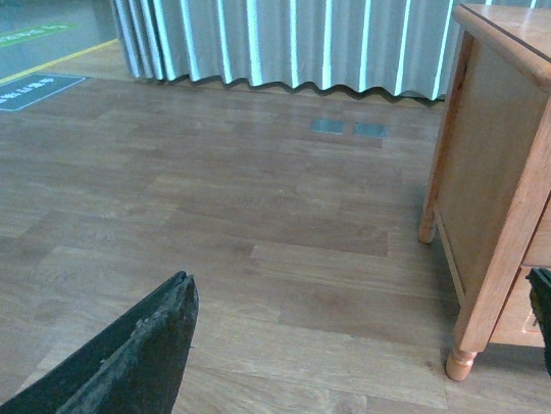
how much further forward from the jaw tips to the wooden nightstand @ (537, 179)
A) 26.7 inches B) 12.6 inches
B

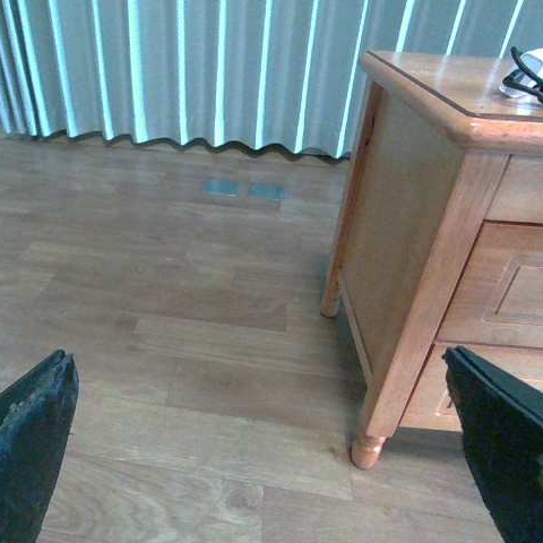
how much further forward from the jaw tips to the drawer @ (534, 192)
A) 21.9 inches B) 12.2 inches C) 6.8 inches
B

